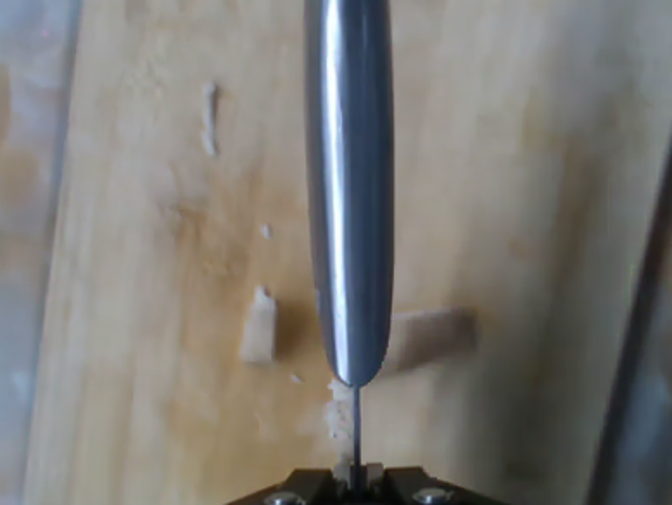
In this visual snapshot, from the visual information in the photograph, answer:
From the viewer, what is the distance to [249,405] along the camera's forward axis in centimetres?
32.7

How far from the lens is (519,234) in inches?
12.24

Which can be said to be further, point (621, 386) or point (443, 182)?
point (621, 386)

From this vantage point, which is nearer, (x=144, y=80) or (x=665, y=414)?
(x=144, y=80)

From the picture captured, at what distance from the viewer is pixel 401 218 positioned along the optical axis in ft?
1.027

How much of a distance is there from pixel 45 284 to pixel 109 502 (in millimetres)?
97

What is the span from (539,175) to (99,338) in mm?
191

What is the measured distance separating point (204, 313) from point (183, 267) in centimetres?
2.1

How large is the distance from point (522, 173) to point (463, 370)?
3.32 inches

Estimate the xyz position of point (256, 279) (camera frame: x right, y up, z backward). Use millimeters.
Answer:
(-32, -11, -319)

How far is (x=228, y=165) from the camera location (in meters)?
0.312

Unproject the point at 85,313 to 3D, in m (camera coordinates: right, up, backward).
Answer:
(-0.102, -0.025, -0.325)

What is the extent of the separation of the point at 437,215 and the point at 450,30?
0.072 meters

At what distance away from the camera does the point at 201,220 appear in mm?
316

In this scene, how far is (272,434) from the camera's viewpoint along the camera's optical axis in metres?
0.329

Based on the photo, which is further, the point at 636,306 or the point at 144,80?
the point at 636,306

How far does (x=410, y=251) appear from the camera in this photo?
0.315 m

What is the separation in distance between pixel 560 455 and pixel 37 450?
0.727 ft

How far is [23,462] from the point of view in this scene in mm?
351

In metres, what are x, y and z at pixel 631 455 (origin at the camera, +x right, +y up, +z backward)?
(0.132, -0.091, -0.343)

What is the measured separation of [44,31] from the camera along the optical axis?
0.325 metres
